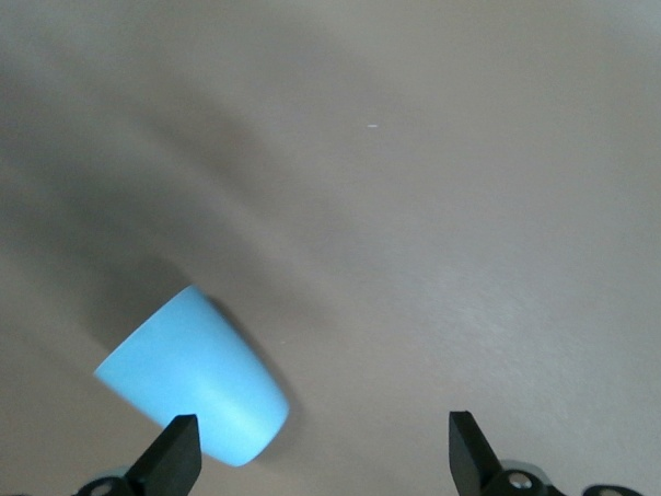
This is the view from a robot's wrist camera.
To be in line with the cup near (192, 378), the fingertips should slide 3.2 inches to the left.
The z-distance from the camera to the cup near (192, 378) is 9.6 inches.
